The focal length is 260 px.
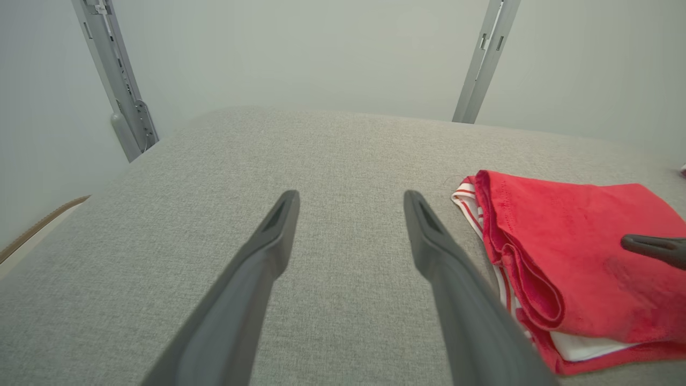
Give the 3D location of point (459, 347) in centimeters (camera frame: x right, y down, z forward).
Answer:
(2.7, 3.8, 6.0)

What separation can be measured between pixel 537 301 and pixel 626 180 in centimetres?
32.6

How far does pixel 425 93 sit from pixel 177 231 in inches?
28.57

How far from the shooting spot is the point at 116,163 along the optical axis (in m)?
0.711

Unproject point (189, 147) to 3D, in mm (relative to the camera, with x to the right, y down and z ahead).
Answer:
(-210, -51, 356)

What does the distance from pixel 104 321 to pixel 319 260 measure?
0.155m

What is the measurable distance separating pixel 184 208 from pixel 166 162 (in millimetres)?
110

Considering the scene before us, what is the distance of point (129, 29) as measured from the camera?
0.685 metres

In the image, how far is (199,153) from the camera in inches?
13.45

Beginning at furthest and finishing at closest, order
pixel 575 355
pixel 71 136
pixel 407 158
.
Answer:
pixel 71 136, pixel 407 158, pixel 575 355

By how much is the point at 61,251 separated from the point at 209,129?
242 millimetres

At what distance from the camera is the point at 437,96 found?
76.5 cm

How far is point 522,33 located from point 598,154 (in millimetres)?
419

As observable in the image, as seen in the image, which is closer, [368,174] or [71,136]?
[368,174]

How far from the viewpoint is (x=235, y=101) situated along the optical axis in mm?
797

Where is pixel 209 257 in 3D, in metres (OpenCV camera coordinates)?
(-0.110, 0.060, 0.214)

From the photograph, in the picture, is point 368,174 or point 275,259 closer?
point 275,259

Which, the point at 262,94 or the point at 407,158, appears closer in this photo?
the point at 407,158

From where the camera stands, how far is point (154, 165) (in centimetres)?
32.0

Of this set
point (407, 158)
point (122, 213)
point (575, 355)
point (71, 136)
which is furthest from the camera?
point (71, 136)

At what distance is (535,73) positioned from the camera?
2.333 feet

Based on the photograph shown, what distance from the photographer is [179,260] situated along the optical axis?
21.0 cm

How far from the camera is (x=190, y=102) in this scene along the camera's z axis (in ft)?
2.635
